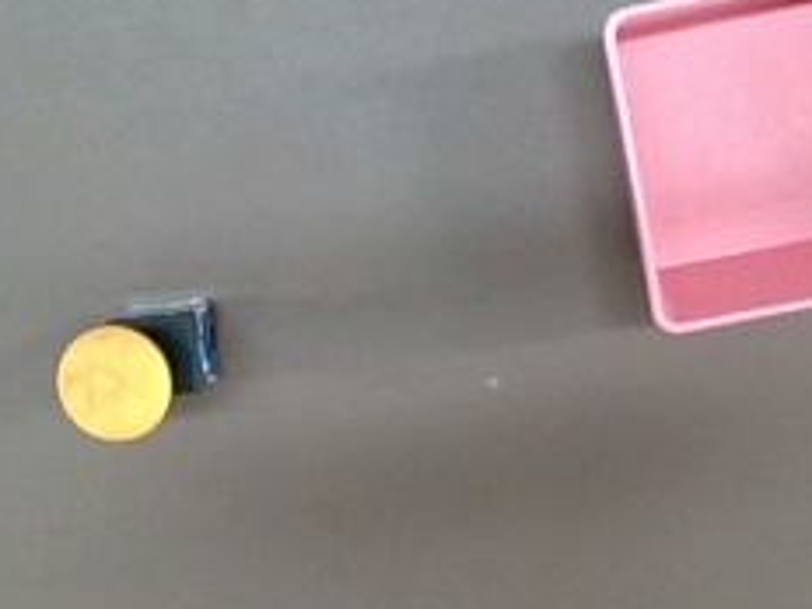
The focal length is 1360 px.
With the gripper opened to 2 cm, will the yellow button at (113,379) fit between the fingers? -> No.
